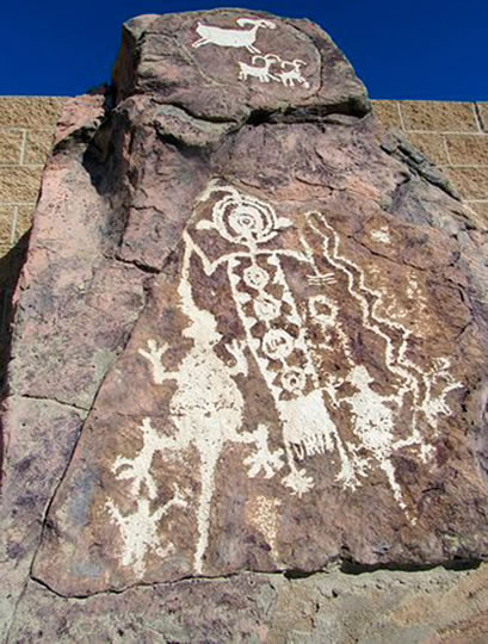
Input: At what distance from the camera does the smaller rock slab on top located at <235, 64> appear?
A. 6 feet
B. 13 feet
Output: B
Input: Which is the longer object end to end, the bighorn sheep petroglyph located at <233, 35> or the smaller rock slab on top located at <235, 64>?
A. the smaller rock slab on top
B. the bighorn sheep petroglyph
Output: A
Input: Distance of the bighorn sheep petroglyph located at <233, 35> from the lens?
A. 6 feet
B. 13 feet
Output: B
